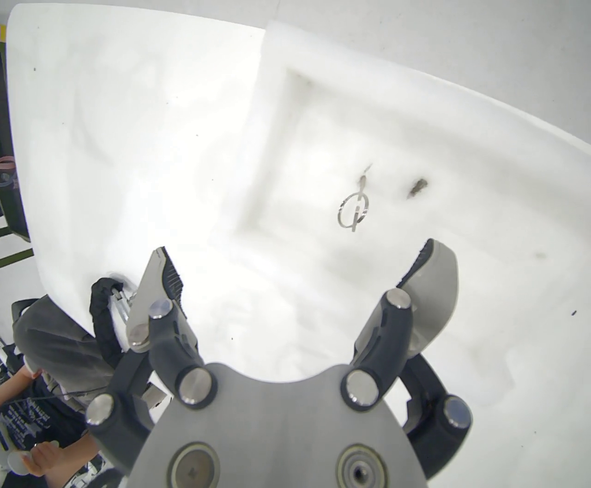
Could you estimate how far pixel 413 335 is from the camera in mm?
77

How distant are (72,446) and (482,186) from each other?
1.226 meters

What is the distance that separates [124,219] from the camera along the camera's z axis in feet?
0.971

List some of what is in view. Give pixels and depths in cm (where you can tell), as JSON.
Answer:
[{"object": "lock", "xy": [363, 182], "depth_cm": 16.1}, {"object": "tray", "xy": [272, 115], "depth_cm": 14.2}, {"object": "round ring", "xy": [353, 205]}]

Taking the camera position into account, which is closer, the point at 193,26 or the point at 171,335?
the point at 171,335

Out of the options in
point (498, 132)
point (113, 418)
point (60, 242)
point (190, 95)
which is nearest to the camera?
point (113, 418)

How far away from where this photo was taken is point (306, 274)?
0.180m

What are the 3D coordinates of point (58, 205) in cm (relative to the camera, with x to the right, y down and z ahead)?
(-38.1, -5.2, 34.4)

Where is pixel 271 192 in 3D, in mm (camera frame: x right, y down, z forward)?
(-15, -37, 187)

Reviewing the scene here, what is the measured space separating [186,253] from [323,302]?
189 millimetres

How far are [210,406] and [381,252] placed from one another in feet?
0.505

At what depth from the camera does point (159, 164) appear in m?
0.242

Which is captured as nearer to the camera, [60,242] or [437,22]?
[437,22]

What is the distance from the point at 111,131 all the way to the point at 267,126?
0.747 ft

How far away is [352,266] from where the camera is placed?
183 mm

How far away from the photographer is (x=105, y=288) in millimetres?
333

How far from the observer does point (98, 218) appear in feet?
1.034

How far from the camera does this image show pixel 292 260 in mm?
183
